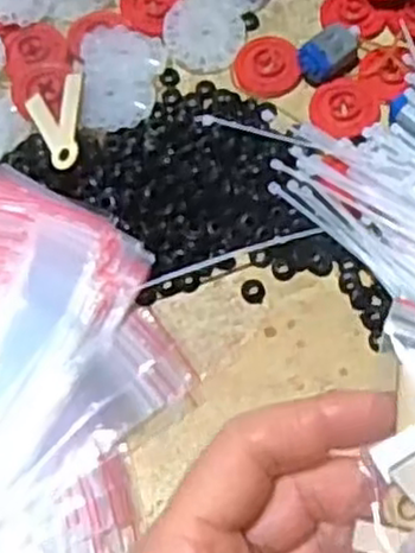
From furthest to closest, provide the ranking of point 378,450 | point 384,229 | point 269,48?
point 269,48, point 384,229, point 378,450

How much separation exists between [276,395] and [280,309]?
3.7cm

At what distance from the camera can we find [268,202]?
0.363m

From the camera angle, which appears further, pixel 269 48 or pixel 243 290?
pixel 269 48

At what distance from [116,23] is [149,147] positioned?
0.078 m

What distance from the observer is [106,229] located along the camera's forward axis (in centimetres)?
35.8

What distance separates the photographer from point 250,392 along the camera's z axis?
345 millimetres

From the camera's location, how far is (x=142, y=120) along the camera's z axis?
0.396 m

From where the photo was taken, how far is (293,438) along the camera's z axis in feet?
0.778

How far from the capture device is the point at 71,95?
15.27 inches

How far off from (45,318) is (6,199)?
5.8cm

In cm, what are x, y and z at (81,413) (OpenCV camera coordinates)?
(-5.0, 5.4, 34.3)

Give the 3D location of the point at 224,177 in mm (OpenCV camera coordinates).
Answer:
(7, -43, 365)

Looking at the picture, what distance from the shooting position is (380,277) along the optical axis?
1.132ft

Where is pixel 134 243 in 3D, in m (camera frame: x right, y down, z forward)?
(-0.030, -0.014, 0.359)

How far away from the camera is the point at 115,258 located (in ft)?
1.170

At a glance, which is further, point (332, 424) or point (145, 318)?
point (145, 318)

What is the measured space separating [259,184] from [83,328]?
95 mm

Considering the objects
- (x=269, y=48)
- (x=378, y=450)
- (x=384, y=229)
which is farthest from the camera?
(x=269, y=48)

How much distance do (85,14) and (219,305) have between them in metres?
0.171

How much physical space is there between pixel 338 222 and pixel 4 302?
0.142m

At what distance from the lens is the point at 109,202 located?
368mm

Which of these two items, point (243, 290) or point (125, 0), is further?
point (125, 0)
